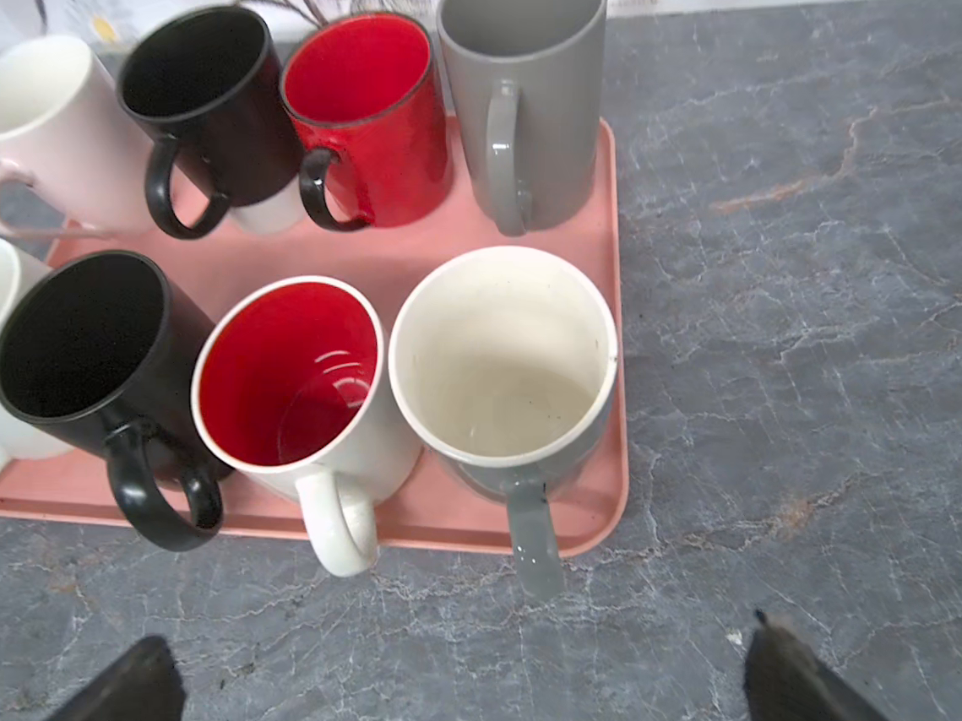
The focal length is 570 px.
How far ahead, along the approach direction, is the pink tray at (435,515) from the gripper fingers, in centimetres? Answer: The pink tray at (435,515): 15.4cm.
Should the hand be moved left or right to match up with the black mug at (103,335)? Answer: Confirmed: left.
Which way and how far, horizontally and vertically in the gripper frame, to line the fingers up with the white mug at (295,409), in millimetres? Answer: It's 81mm left and 72mm down.
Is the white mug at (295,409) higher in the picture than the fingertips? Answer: Yes.
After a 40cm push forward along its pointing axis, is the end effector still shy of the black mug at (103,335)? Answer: no
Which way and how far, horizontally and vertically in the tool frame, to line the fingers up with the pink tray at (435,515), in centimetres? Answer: Go 0.9cm left and 11.0cm down.
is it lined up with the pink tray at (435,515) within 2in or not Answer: no
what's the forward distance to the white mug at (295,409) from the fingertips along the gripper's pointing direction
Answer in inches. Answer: About 7.3in along the axis.
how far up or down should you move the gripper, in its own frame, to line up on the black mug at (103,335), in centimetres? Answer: You'd move 3.8cm down.
